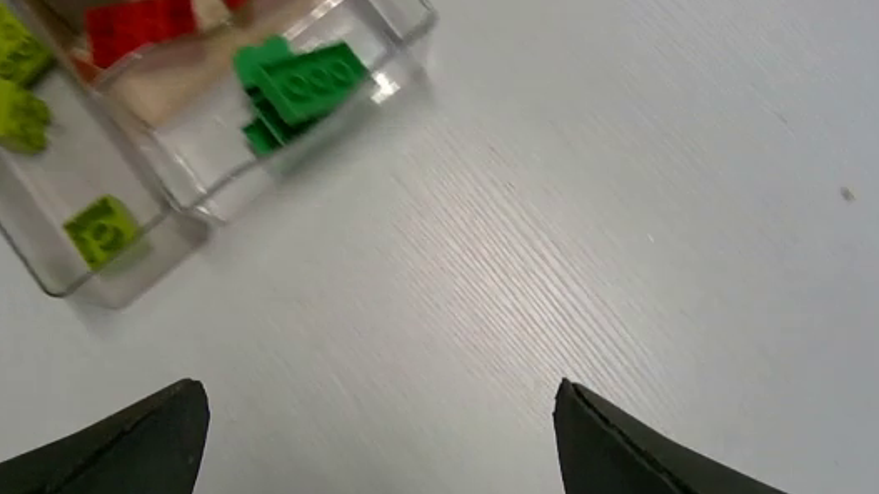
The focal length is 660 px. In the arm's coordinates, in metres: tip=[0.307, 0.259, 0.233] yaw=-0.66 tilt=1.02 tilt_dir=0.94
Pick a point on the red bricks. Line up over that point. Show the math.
Red bricks: at (140, 27)
Where the gripper would land: (415, 405)
Gap right in the picture ~ -0.157 m
Gap up in the picture ~ 0.211 m
Picture right, in the arm's axes = (cos(yaw), sin(yaw)) = (cos(-0.66), sin(-0.66)) = (0.790, -0.613)
Picture up, in the arm's axes = (-sin(yaw), cos(yaw)) = (0.613, 0.790)
Move = gap right * picture right + gap up * picture up = -0.157 * (0.790, -0.613) + 0.211 * (0.613, 0.790) = (0.005, 0.263) m
Target = tip + move = (0.307, 0.259) + (0.005, 0.263) = (0.312, 0.522) m
Length of the move = sqrt(0.005**2 + 0.263**2) = 0.263 m
Lined up before moving (within 0.02 m)? 0.263 >= 0.02, so no
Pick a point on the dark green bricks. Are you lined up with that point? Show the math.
Dark green bricks: at (304, 80)
Where the gripper would land: (415, 405)
Gap right in the picture ~ -0.056 m
Gap up in the picture ~ 0.163 m
Picture right, in the arm's axes = (cos(yaw), sin(yaw)) = (cos(-0.66), sin(-0.66)) = (0.790, -0.613)
Picture up, in the arm's axes = (-sin(yaw), cos(yaw)) = (0.613, 0.790)
Move = gap right * picture right + gap up * picture up = -0.056 * (0.790, -0.613) + 0.163 * (0.613, 0.790) = (0.056, 0.163) m
Target = tip + move = (0.307, 0.259) + (0.056, 0.163) = (0.363, 0.422) m
Length of the move = sqrt(0.056**2 + 0.163**2) = 0.172 m
Lined up (within 0.02 m)? 0.172 >= 0.02, so no
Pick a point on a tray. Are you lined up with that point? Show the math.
Tray: at (404, 0)
Where the gripper would land: (415, 405)
Gap right in the picture ~ -0.007 m
Gap up in the picture ~ 0.225 m
Picture right, in the arm's axes = (cos(yaw), sin(yaw)) = (cos(-0.66), sin(-0.66)) = (0.790, -0.613)
Picture up, in the arm's axes = (-sin(yaw), cos(yaw)) = (0.613, 0.790)
Move = gap right * picture right + gap up * picture up = -0.007 * (0.790, -0.613) + 0.225 * (0.613, 0.790) = (0.132, 0.182) m
Target = tip + move = (0.307, 0.259) + (0.132, 0.182) = (0.439, 0.441) m
Length of the move = sqrt(0.132**2 + 0.182**2) = 0.225 m
Lined up (within 0.02 m)? 0.225 >= 0.02, so no
